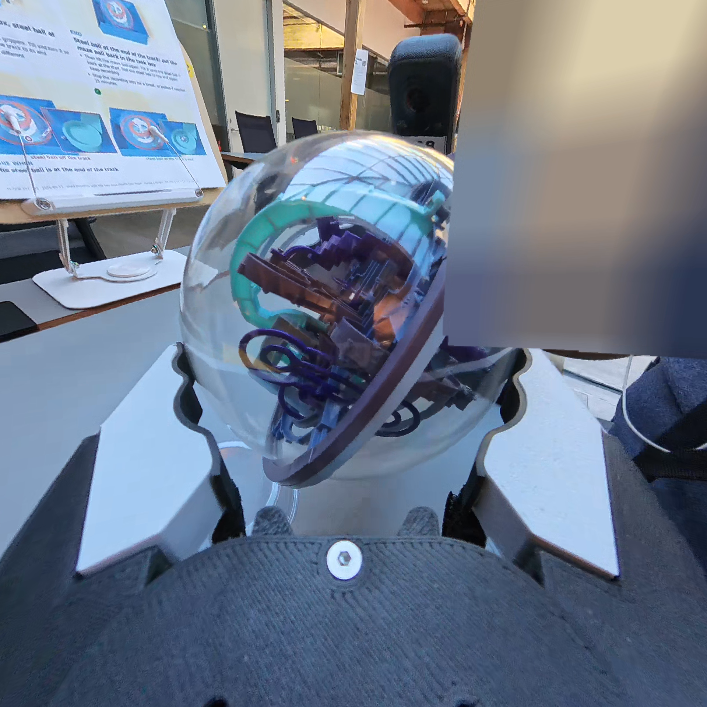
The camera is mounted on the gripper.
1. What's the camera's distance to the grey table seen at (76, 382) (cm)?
Looks like 31.4 centimetres.
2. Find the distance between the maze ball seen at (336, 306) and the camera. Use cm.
That's 9.4 centimetres.
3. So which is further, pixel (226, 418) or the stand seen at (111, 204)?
That would be the stand seen at (111, 204).
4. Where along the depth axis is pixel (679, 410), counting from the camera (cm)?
Maybe 25.1 centimetres.
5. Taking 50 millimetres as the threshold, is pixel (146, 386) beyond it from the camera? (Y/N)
Y
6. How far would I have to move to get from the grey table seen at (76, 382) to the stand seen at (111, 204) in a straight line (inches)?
It comes to 9.3 inches.
